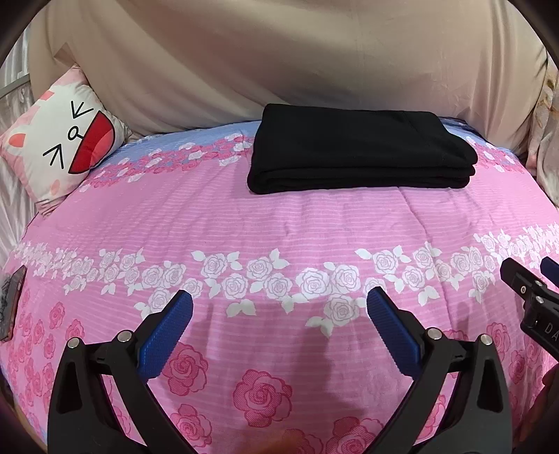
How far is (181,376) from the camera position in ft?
0.331

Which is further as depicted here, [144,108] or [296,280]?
[144,108]

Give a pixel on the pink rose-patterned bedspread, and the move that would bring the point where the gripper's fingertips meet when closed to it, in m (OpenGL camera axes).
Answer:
(279, 227), offset (0.002, 0.036, -0.060)

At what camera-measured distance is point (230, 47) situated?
276mm

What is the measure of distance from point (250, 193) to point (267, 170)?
0.032 metres

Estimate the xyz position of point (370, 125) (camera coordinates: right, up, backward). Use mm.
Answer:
(128, 143, -255)

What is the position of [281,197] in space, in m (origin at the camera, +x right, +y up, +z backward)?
(0.003, 0.031, -0.221)

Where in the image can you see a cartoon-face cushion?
(66,139)

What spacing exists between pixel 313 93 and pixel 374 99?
12.8 cm

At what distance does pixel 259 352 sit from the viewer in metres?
0.114

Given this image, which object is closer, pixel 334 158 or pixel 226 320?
pixel 226 320

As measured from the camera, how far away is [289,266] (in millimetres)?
158

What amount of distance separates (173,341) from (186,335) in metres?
0.046

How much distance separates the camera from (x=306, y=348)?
0.373ft

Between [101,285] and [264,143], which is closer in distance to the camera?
[101,285]

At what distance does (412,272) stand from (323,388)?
0.107m

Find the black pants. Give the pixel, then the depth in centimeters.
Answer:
(360, 148), 21.7 centimeters

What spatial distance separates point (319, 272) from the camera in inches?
6.00

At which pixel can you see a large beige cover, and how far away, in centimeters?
(279, 59), 29.5 centimeters

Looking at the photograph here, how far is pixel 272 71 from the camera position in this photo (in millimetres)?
318

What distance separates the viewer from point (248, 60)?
301mm
